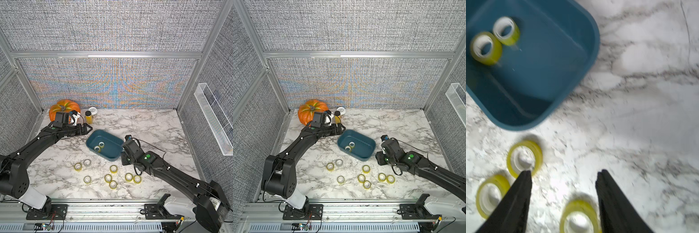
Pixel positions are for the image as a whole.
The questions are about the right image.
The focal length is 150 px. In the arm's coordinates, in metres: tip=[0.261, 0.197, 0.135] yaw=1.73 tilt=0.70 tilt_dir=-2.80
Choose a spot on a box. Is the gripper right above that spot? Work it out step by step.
Box: pixel (531, 113)
Where the gripper would land: (578, 153)
Error right in the picture ≈ -0.073 m
Error up in the picture ≈ 0.055 m
Picture right, in the arm's axes = (cos(yaw), sin(yaw)) = (cos(1.73), sin(1.73)) = (-0.159, 0.987)
Picture up, in the arm's axes = (-sin(yaw), cos(yaw)) = (-0.987, -0.159)
Move = error right × picture right + error up × picture up = -0.073 × (-0.159, 0.987) + 0.055 × (-0.987, -0.159) = (-0.043, -0.081) m
Target = tip + move = (0.261, 0.197) + (-0.043, -0.081) = (0.218, 0.116) m
Distance to move = √((-0.043)² + (-0.081)²) = 0.092 m
Lined up (within 0.02 m)? 0.092 ≥ 0.02, so no
